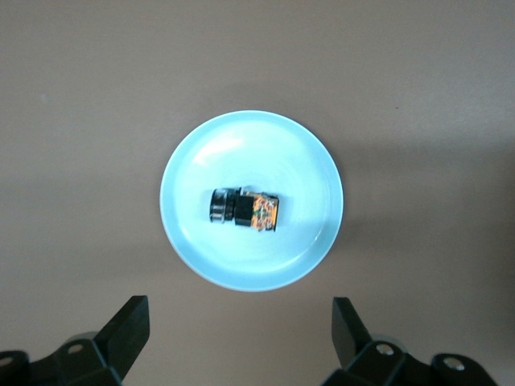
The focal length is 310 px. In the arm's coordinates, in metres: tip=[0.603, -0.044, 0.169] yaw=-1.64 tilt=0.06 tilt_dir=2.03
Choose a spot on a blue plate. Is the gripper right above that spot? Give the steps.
Blue plate: pixel (194, 153)
Going straight down, the gripper lands at: (259, 235)
Offset right in the picture ≈ -0.064 m
Offset up in the picture ≈ 0.088 m
Picture right, in the arm's axes = (cos(yaw), sin(yaw)) = (cos(-1.64), sin(-1.64)) = (-0.069, -0.998)
Picture up, in the arm's axes = (-sin(yaw), cos(yaw)) = (0.998, -0.069)
Move = offset right * picture right + offset up * picture up = -0.064 * (-0.069, -0.998) + 0.088 * (0.998, -0.069) = (0.092, 0.058) m
New position = tip + move = (0.603, -0.044) + (0.092, 0.058) = (0.695, 0.014) m
Distance to move = sqrt(0.092^2 + 0.058^2) = 0.109 m
Lined up (within 0.02 m)? 0.109 >= 0.02, so no
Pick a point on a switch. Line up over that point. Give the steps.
Switch: pixel (245, 211)
Going straight down, the gripper lands at: (259, 235)
Offset right in the picture ≈ -0.011 m
Offset up in the picture ≈ 0.031 m
Picture right, in the arm's axes = (cos(yaw), sin(yaw)) = (cos(-1.64), sin(-1.64)) = (-0.069, -0.998)
Picture up, in the arm's axes = (-sin(yaw), cos(yaw)) = (0.998, -0.069)
Move = offset right * picture right + offset up * picture up = -0.011 * (-0.069, -0.998) + 0.031 * (0.998, -0.069) = (0.032, 0.009) m
New position = tip + move = (0.603, -0.044) + (0.032, 0.009) = (0.635, -0.035) m
Distance to move = sqrt(0.032^2 + 0.009^2) = 0.033 m
Already lined up (within 0.02 m)? 0.033 >= 0.02, so no
